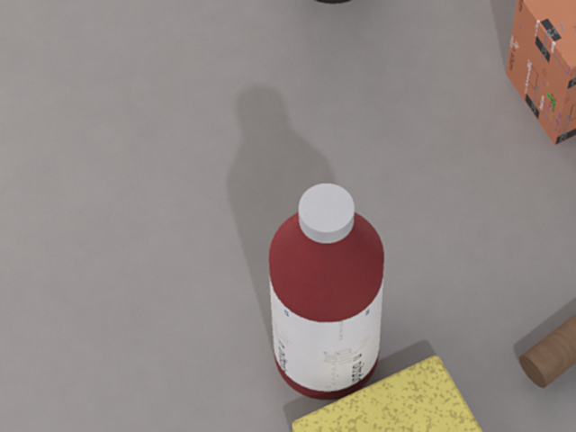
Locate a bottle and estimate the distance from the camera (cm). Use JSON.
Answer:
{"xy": [326, 295], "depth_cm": 105.7}

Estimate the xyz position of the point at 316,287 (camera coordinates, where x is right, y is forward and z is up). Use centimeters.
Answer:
(1.6, 105.4, -4.0)

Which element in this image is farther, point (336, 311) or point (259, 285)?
point (259, 285)

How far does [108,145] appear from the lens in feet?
4.164

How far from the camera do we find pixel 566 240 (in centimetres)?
122.9

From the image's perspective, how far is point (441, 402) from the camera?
1.145 m

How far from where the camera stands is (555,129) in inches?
49.11

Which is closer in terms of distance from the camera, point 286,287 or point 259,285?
point 286,287

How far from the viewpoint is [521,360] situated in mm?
1176

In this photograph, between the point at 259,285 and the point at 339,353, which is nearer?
the point at 339,353

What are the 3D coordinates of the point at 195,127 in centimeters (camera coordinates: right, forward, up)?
(-6.2, 127.5, 6.0)

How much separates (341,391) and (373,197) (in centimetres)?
14.4

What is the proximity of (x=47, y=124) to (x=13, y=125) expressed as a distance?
0.91 inches

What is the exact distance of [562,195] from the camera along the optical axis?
124.5 cm

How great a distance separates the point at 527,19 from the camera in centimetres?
120.9

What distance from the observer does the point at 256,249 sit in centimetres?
123.0

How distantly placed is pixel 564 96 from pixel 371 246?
0.216m

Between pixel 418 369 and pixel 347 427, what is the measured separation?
0.058 metres
